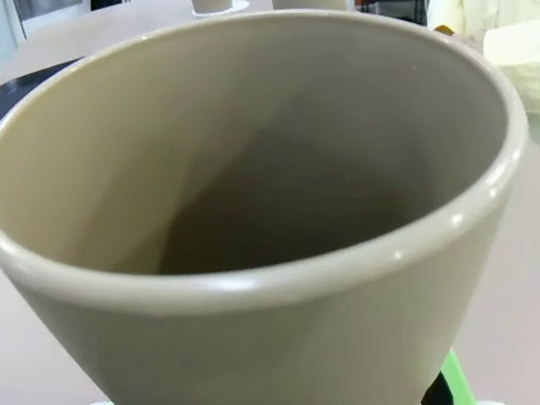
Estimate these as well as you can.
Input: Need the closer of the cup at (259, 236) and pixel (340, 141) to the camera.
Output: pixel (340, 141)
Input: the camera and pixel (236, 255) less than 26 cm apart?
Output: Yes.
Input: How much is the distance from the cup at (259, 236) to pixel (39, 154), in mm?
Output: 68
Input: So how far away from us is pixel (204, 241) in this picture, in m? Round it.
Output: 0.13
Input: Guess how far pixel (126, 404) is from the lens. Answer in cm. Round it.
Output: 7
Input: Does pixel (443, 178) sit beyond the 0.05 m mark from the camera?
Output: Yes.
